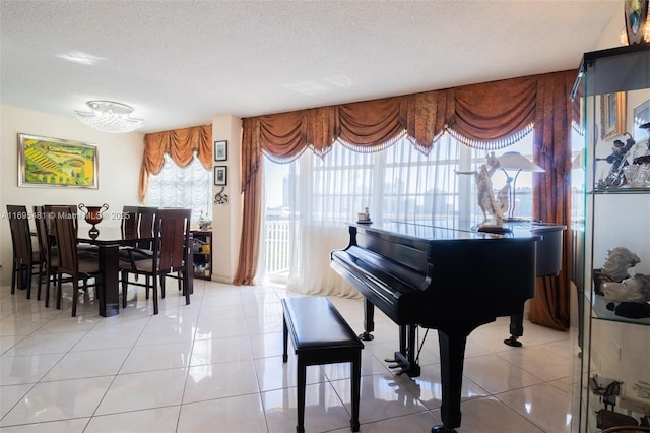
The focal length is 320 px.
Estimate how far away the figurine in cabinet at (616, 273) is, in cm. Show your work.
Endpoints: (629, 249), (596, 293)
True span ≈ 25.0 cm
Span in pixels = √((629 - 596)² + (293 - 249)²) = 55 px
Distance = focal length × true span / span in pixels = 320 × 25.0 / 55 = 145.5 cm
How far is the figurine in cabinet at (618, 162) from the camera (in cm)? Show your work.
Endpoints: (625, 133), (609, 186)
True span ≈ 25.1 cm
Span in pixels = √((625 - 609)² + (186 - 133)²) = 55 px
Distance = focal length × true span / span in pixels = 320 × 25.1 / 55 = 146.0 cm
